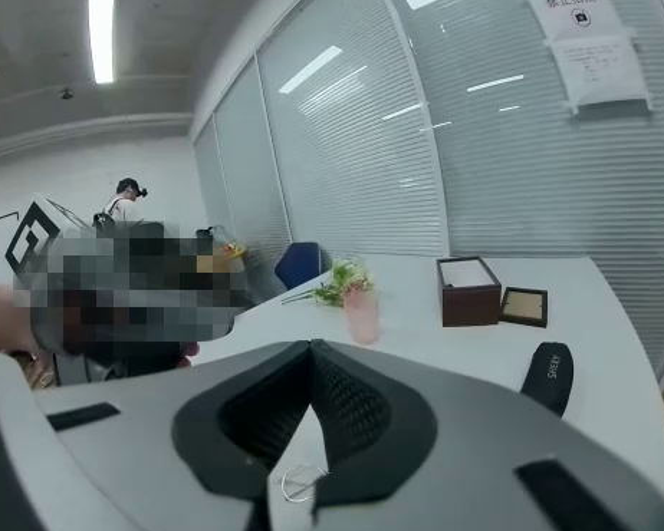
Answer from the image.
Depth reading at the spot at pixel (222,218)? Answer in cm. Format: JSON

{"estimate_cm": 253.5}

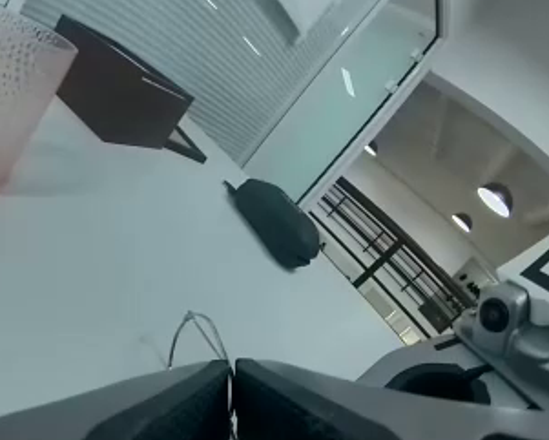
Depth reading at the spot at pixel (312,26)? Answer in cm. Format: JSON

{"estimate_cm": 100.2}

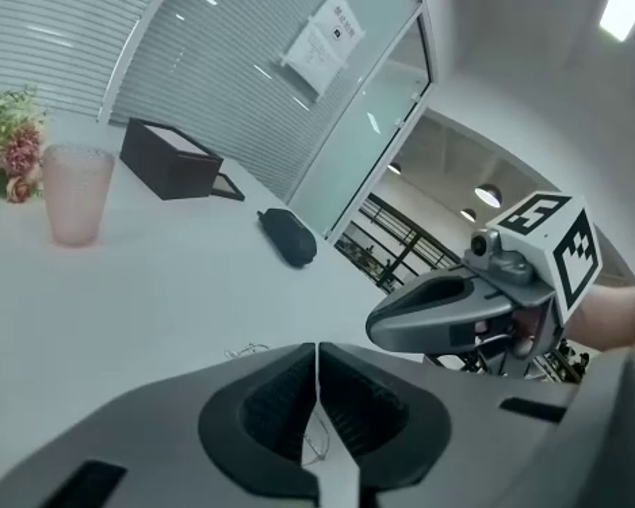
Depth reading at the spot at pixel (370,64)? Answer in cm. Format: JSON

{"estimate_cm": 96.0}

